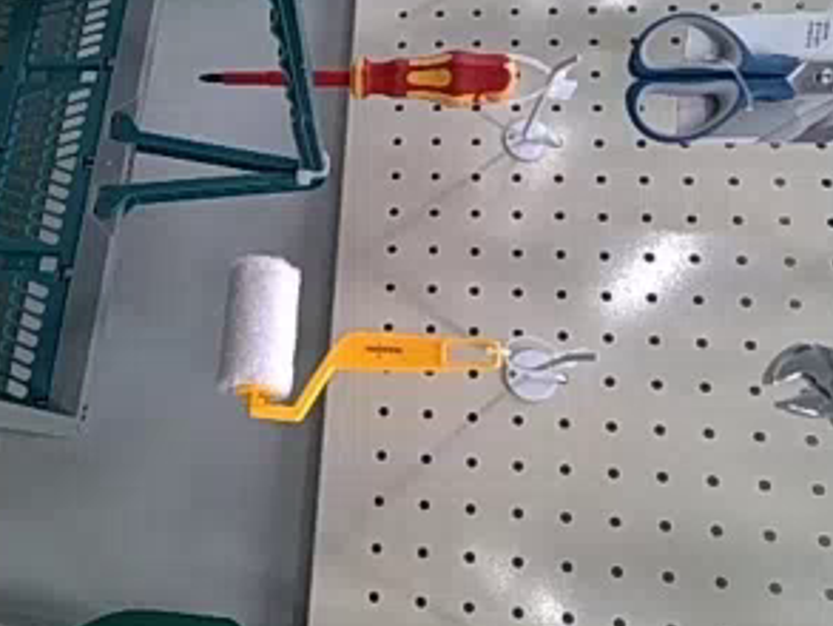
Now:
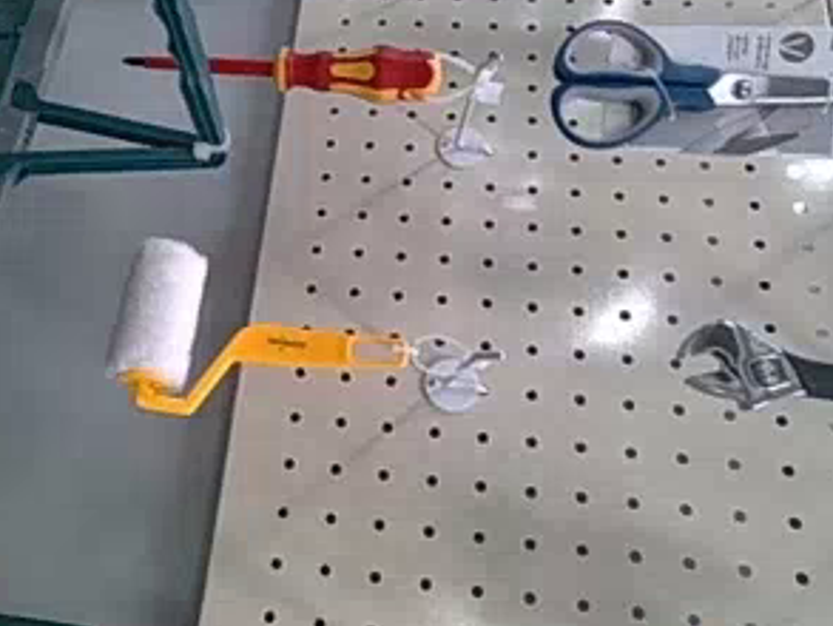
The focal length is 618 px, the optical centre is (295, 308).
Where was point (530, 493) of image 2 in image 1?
[612, 474]
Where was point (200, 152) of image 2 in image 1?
[302, 179]
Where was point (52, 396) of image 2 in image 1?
[147, 398]
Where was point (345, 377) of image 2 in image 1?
[429, 372]
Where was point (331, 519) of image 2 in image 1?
[424, 505]
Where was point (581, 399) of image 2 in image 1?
[658, 384]
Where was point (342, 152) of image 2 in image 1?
[410, 149]
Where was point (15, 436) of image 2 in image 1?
[116, 437]
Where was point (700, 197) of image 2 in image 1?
[771, 178]
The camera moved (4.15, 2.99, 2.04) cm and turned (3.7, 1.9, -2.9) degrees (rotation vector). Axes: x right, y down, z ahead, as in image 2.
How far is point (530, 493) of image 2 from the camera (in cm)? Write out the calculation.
Match in image 1: (612, 474)
Lens distortion: small
Corrected for the turn = (612, 474) rotated by (-3.7, -1.9, 2.9) degrees = (583, 530)
Parallax in x = 583 - 530 = 53 px
Pixels from centre = 583 - 295 = 288 px
Depth = (focal length * move right - pixels from centre * move ahead) / parallax = (618 * 4.15 - 288 * 2.04) / 53 = (2564.7 - 587.52) / 53 = 1977.18 / 53 = 37.3 cm
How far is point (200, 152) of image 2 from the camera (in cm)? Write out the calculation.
Match in image 1: (302, 179)
Lens distortion: small
Corrected for the turn = (302, 179) rotated by (-3.7, -1.9, 2.9) degrees = (287, 220)
Parallax in x = 287 - 200 = 87 px
Pixels from centre = 287 - 295 = -8 px
Depth = (focal length * move right - pixels from centre * move ahead) / parallax = (618 * 4.15 - (-8) * 2.04) / 87 = (2564.7 - (-16.32)) / 87 = 2581.02 / 87 = 29.7 cm
